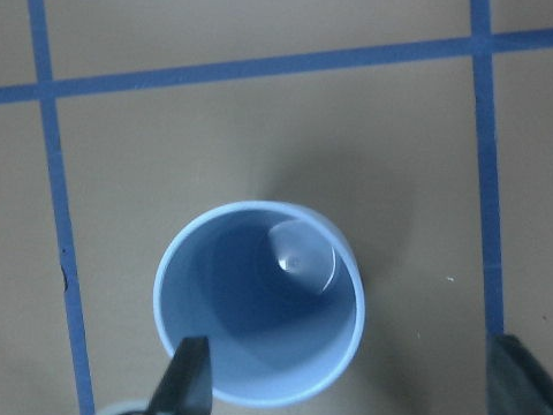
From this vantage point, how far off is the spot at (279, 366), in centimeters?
22.9 cm or so.
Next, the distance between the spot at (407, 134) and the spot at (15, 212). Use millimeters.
About 229 mm apart.
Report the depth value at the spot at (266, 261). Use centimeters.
Looks like 30.0 cm.
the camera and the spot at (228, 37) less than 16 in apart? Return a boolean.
true
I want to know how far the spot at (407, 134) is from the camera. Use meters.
It's roughly 0.283 m from the lens.
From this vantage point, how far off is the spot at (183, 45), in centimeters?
It's roughly 30.0 cm from the lens.
